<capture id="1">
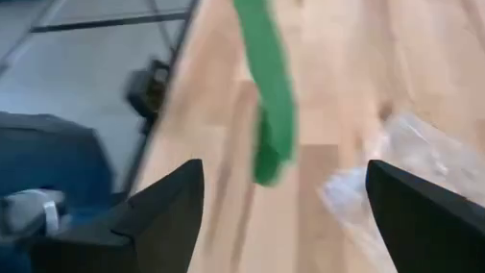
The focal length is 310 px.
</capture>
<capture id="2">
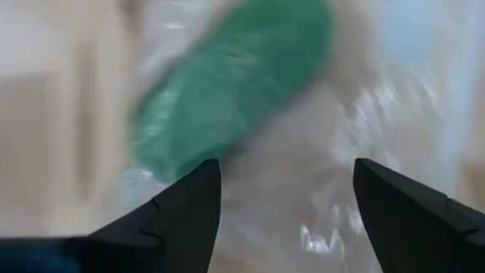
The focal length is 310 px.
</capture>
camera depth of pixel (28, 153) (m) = 0.19
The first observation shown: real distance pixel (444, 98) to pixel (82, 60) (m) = 2.05
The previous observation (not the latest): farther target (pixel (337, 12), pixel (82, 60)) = pixel (82, 60)
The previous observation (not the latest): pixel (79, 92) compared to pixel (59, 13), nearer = pixel (79, 92)
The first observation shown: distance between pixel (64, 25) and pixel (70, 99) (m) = 0.82
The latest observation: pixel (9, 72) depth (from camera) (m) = 0.20
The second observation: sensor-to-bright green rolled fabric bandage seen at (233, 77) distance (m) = 0.14
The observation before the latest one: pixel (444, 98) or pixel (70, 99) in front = pixel (444, 98)
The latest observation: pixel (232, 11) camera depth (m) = 0.15
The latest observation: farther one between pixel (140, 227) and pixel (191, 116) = pixel (191, 116)
